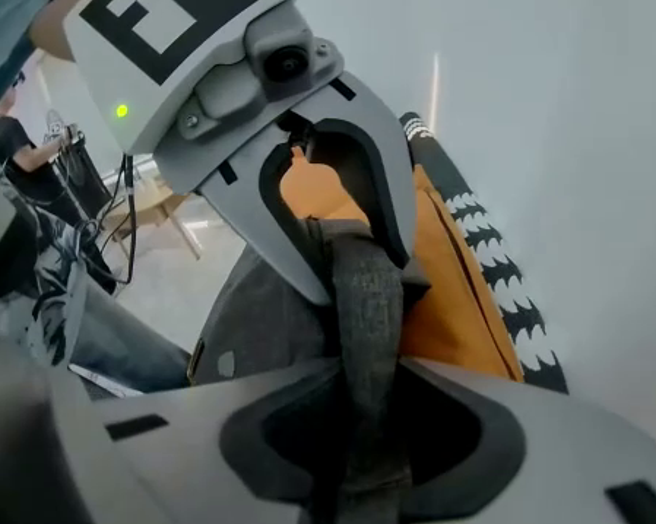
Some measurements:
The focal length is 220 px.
Who's farther from the camera here, the point at (199, 129) or the point at (449, 228)? Tell me briefly.
Probably the point at (449, 228).
Who's farther from the camera here, the point at (206, 145) or the point at (545, 377)? Tell me briefly.
Probably the point at (545, 377).
Who's farther from the camera here, the point at (478, 286) or the point at (439, 226)? Tell me briefly.
Probably the point at (439, 226).
Compute the depth of the point at (482, 56) in camera coordinates. Answer in a sentence.
The point at (482, 56) sits about 8.5 inches away.
